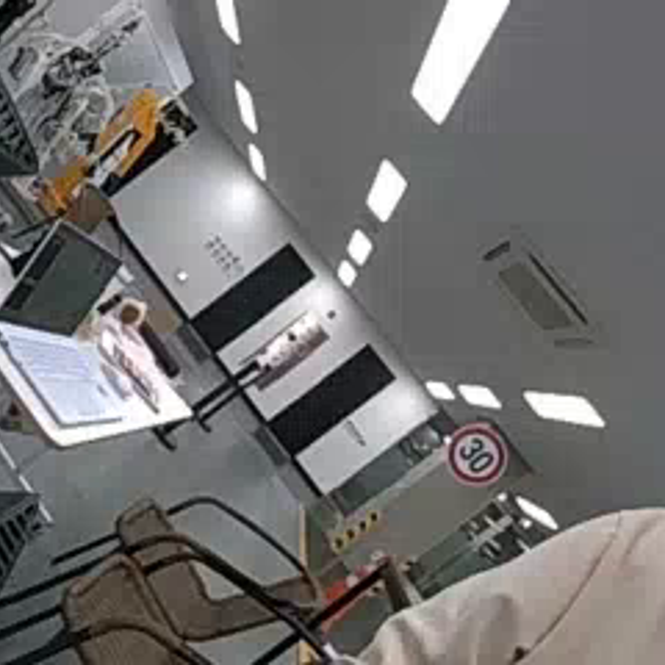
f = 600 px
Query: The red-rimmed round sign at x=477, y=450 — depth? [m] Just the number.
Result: 4.605
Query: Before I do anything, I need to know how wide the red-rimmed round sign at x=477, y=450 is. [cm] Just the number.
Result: 46.4
